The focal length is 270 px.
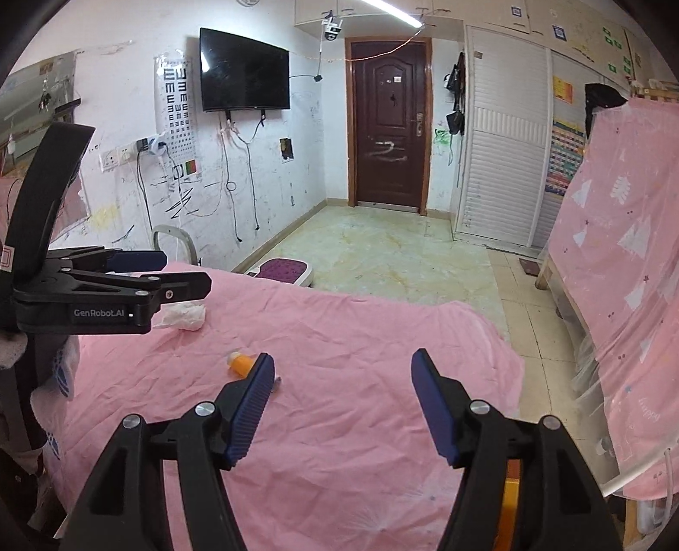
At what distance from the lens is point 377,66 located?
2.15 meters

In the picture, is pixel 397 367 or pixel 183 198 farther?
pixel 183 198

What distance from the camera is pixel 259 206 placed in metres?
1.90

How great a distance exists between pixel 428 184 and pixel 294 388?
2.86 metres

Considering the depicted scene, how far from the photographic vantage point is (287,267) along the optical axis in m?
1.66

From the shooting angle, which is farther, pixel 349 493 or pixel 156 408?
pixel 156 408

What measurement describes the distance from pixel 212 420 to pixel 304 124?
8.912 ft

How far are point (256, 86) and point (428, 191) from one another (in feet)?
6.74

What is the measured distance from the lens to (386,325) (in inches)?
10.98

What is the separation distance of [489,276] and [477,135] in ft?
3.79

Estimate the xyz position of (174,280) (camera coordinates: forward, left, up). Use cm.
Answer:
(14.0, 10.1, -0.2)

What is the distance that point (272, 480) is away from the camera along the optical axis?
0.14m

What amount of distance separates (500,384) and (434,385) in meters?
0.19

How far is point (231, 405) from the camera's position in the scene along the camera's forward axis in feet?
0.25

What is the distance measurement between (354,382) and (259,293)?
17.9 centimetres

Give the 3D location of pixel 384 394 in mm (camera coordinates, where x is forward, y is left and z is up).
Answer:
(204, -38, -99)

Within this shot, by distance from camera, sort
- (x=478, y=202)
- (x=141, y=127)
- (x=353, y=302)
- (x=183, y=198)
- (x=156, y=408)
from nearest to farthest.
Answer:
(x=156, y=408) → (x=353, y=302) → (x=141, y=127) → (x=183, y=198) → (x=478, y=202)

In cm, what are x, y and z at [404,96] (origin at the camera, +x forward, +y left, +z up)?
(227.5, -67.9, 189.7)

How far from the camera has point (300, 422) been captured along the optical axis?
0.610 ft

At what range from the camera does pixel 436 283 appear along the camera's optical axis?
1.70 m

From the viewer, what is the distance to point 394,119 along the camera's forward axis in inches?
96.28

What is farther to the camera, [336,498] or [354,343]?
[354,343]

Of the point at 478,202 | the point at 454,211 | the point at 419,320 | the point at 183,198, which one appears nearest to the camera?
the point at 419,320
